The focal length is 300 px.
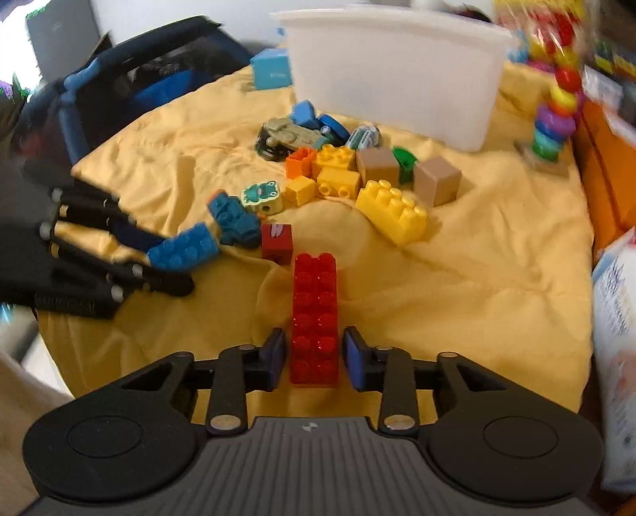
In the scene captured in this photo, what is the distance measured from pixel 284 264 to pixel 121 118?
74.7 cm

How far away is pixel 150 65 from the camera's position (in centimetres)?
88.1

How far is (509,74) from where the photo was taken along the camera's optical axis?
31.0 centimetres

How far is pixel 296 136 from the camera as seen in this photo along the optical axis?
0.855 ft

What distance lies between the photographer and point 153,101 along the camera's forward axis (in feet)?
2.01

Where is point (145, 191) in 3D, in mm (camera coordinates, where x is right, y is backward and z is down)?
(-177, -265, -79)

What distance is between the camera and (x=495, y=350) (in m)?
0.14

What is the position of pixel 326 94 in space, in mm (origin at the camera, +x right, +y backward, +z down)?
(13, -315, -208)

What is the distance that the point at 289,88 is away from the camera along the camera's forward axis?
1.300ft

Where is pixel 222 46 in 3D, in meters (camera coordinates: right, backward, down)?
(-0.281, -0.683, -0.670)

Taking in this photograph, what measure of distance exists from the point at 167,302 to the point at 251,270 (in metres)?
0.06

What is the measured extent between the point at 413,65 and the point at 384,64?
32mm

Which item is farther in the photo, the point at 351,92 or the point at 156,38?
the point at 156,38

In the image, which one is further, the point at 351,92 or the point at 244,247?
the point at 351,92

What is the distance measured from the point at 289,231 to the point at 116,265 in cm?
11.1

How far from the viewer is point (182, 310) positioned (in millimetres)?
180

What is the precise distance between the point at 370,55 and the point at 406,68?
1.57 inches

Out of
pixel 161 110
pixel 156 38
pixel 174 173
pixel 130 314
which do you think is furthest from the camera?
pixel 156 38

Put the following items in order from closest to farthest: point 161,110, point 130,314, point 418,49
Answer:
point 130,314 → point 418,49 → point 161,110

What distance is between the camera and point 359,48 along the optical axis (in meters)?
0.24

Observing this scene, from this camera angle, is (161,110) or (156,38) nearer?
(161,110)

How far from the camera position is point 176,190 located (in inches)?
9.96

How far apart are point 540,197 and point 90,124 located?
751mm
